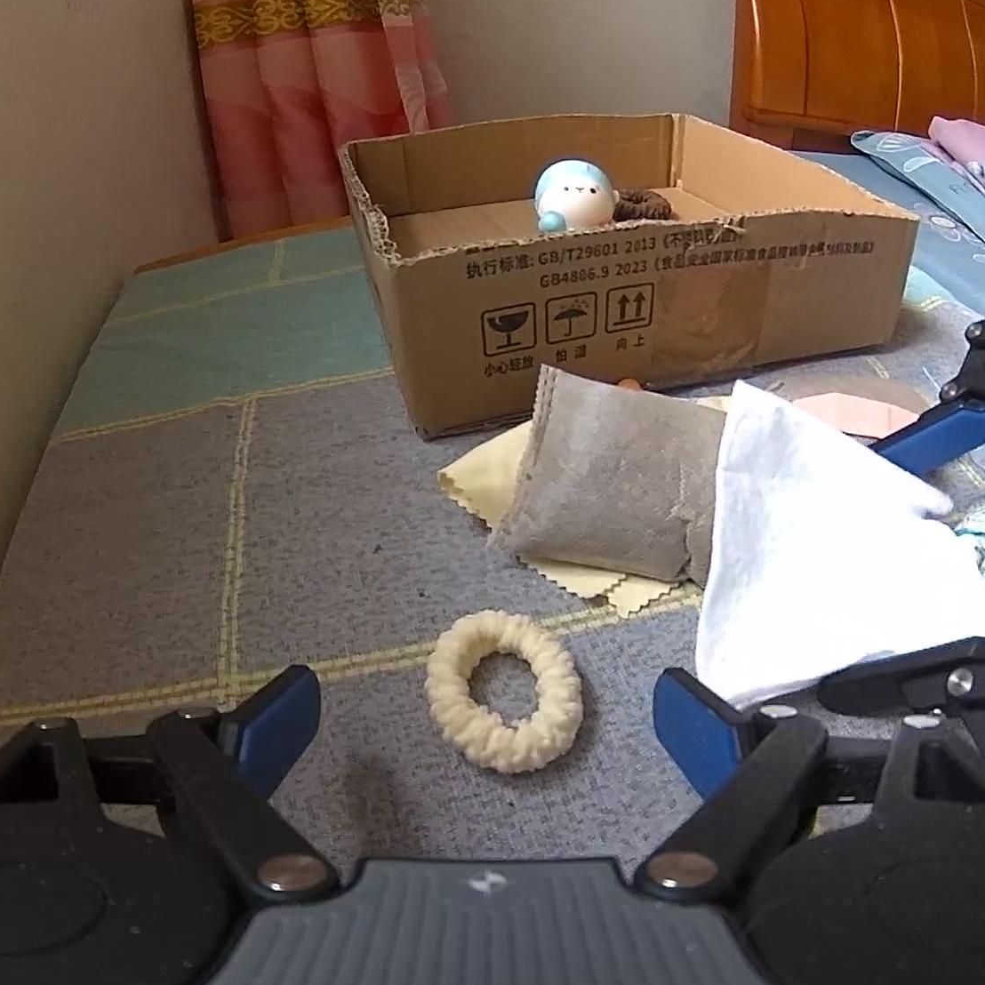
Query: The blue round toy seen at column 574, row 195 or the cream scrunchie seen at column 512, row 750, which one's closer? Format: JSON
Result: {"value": "cream scrunchie"}
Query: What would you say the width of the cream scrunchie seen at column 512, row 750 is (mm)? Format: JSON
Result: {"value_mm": 40}
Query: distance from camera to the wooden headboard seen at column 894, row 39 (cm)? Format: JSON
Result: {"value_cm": 86.9}
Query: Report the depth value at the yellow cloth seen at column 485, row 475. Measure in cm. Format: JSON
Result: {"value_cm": 21.4}
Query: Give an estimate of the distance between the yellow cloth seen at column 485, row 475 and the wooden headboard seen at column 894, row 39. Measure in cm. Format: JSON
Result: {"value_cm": 141.1}
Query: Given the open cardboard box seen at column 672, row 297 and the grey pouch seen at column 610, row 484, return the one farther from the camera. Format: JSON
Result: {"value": "open cardboard box"}
